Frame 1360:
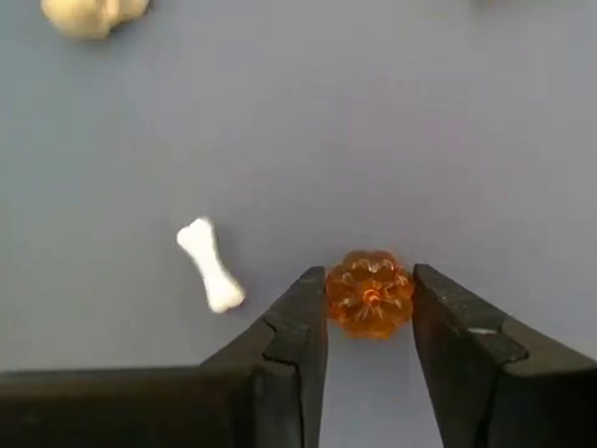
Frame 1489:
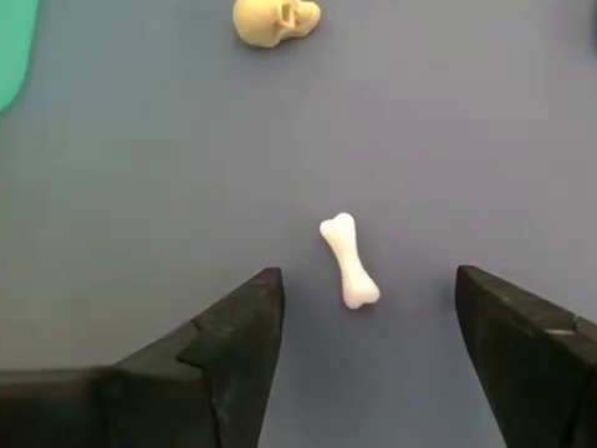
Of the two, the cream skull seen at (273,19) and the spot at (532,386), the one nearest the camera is the spot at (532,386).
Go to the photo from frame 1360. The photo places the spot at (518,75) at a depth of 10.6 centimetres.
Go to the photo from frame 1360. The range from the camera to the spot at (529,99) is 10.6 centimetres.
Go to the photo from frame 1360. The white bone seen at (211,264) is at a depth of 11.0 centimetres.
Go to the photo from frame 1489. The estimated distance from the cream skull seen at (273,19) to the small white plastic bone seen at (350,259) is 7.0 centimetres.
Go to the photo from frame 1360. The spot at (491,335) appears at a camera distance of 6.6 centimetres.
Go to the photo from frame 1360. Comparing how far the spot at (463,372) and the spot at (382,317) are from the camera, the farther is the spot at (382,317).
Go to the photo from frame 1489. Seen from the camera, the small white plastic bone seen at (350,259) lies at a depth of 10.8 centimetres.
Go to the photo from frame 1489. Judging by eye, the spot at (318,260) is 11.2 centimetres from the camera.
